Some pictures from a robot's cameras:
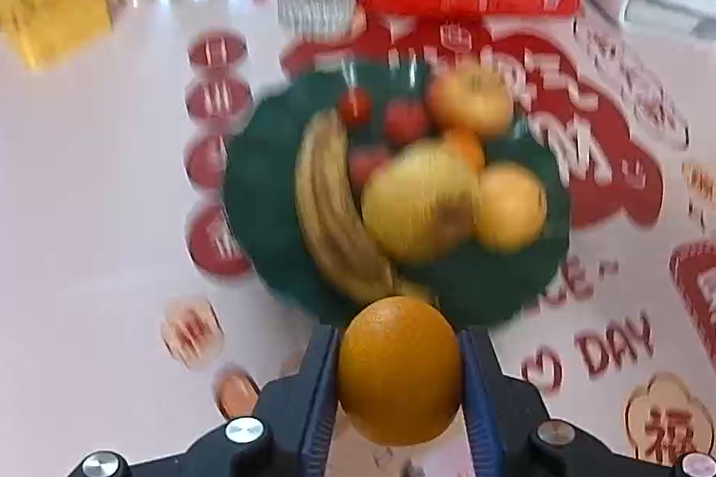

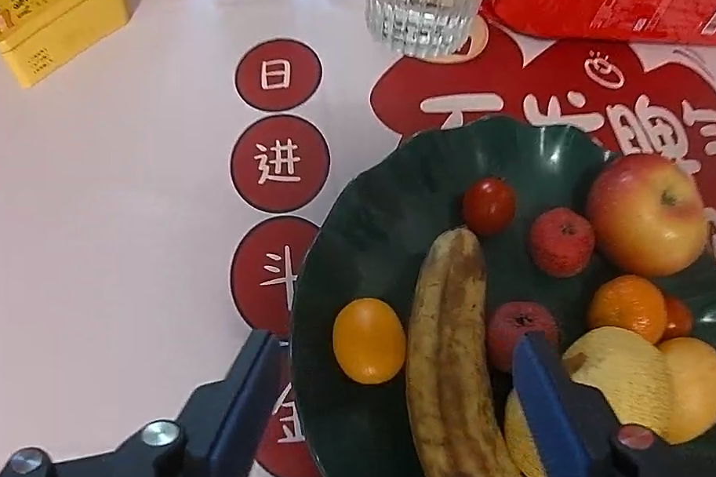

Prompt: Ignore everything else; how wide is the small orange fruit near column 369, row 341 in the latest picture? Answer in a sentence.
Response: The real-world width of the small orange fruit near column 369, row 341 in the latest picture is close to 3.0 cm.

